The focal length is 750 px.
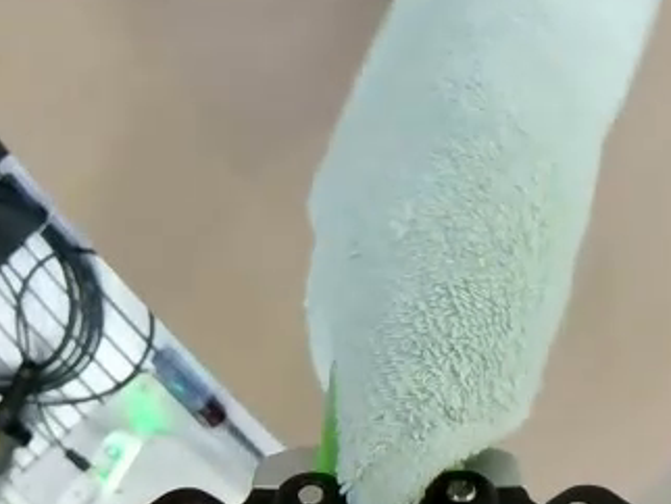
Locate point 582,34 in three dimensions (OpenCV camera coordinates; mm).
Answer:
(54, -47, 153)

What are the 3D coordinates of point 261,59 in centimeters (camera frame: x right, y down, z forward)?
(-5.0, -12.7, 49.1)

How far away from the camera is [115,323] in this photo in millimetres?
720

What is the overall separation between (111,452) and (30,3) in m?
0.439

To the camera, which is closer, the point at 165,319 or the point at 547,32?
the point at 547,32

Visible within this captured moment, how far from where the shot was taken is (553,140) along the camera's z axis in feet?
0.456

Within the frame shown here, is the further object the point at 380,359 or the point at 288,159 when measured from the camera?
the point at 288,159

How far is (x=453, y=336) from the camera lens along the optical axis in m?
0.118

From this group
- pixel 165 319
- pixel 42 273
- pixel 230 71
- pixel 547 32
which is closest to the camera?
pixel 547 32

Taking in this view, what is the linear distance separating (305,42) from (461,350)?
0.401 m

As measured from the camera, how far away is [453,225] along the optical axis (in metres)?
0.126

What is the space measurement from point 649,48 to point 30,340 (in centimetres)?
62.9

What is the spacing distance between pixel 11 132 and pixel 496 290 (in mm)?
486

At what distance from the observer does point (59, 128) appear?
51.4cm

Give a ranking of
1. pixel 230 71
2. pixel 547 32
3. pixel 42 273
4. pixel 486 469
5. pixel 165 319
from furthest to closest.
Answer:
pixel 42 273, pixel 165 319, pixel 230 71, pixel 547 32, pixel 486 469

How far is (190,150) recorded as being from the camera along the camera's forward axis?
513 mm

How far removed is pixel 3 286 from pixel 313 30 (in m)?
0.433

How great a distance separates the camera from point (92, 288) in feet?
2.310

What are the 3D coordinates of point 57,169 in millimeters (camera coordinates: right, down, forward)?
(-203, -57, 524)

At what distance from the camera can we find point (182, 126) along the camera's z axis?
0.508 meters

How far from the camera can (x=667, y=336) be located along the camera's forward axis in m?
0.531

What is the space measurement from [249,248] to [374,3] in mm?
190

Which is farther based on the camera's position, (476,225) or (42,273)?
(42,273)
